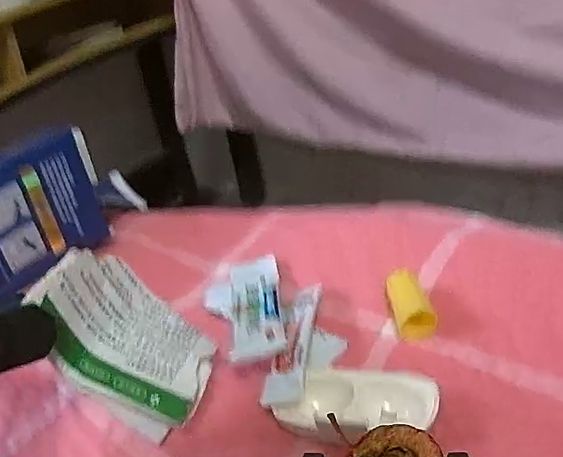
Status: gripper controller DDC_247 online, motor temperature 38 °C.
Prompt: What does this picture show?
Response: A blue box, a crumpled printed sheet with a green band, small packets, a white case and a yellow cylinder-shaped object lie on a pink cloth.

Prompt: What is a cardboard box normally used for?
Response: Packaging and holding items

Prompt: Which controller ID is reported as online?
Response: DDC_247

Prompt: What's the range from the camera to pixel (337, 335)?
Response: Estimated at 198 mm.

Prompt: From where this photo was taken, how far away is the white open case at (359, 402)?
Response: About 156 mm.

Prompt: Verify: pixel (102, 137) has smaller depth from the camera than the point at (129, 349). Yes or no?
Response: No

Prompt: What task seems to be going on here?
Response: Possibly picking up or sorting small items

